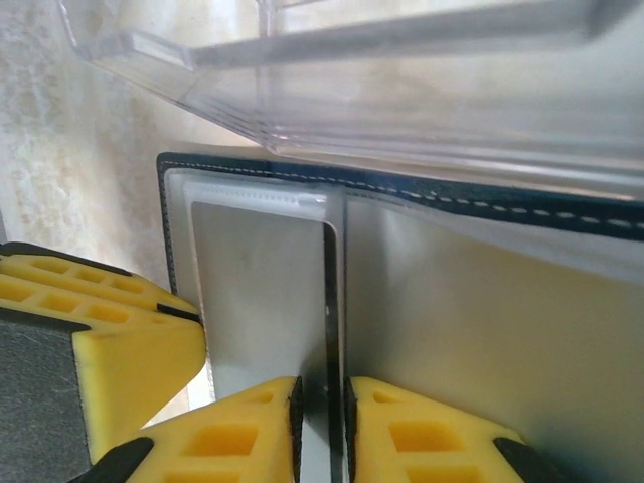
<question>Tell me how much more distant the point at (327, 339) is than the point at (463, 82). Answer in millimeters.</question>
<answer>30 millimetres</answer>
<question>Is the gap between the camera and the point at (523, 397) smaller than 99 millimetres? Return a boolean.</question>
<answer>true</answer>
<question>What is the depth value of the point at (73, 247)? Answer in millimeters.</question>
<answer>261 millimetres</answer>
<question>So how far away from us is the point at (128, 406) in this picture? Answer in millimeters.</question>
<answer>103 millimetres</answer>
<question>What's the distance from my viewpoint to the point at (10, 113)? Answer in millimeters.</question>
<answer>309 millimetres</answer>
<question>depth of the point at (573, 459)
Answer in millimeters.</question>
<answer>67 millimetres</answer>
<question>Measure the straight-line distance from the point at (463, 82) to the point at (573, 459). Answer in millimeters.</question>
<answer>67 millimetres</answer>
